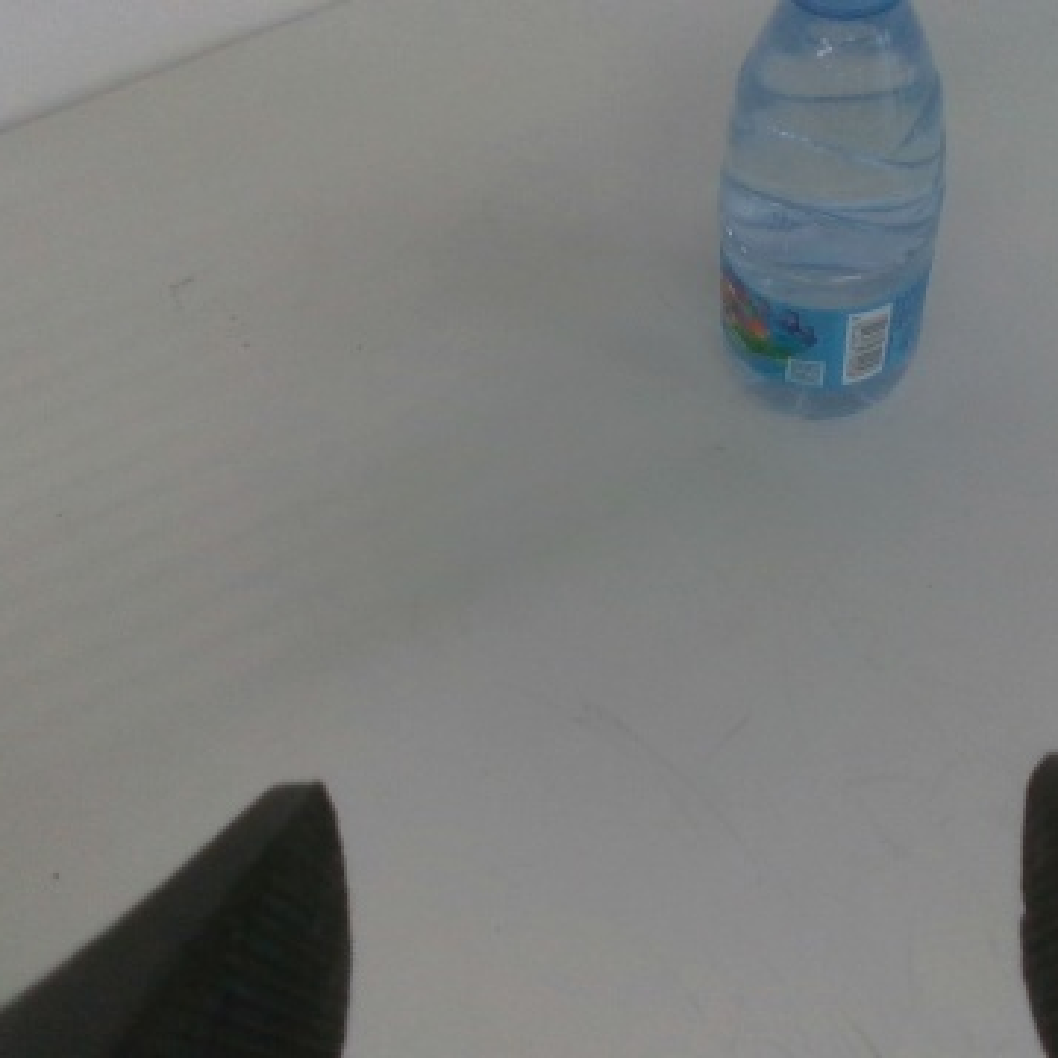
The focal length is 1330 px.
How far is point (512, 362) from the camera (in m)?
0.464
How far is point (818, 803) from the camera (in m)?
0.365
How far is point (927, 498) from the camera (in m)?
0.417
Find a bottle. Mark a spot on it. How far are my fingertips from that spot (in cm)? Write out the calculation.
Where the fingertips would meet: pixel (695, 874), depth ≈ 11.9 cm
Bottle: pixel (830, 204), depth ≈ 34.6 cm
Ahead = object depth - fingertip depth = 34.6 - 11.9 = 22.7 cm
Right of the fingertips ≈ 4.3 cm
Down from the fingertips ≈ -11.5 cm
Total distance = √(ahead² + right² + down²) = √(22.7² + 4.3² + (-11.5)²) = 25.8 cm
